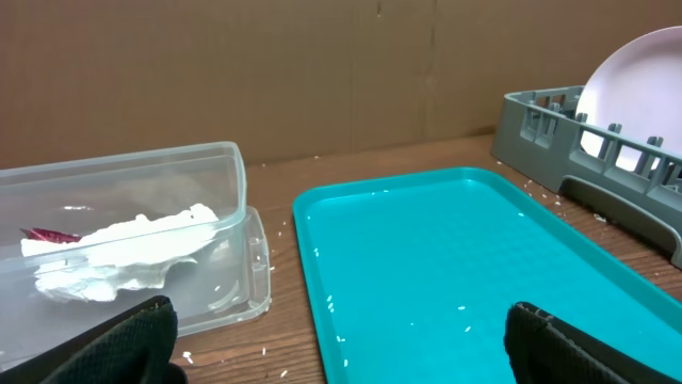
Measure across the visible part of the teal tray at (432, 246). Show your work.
Real size ≈ 31.8 cm
Edge pixels: (306, 280), (634, 272)
Apparent size = √((634 − 306)² + (280 − 272)²) = 328 px
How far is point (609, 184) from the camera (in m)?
0.43
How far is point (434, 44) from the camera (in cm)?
58.6
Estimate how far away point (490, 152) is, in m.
0.61
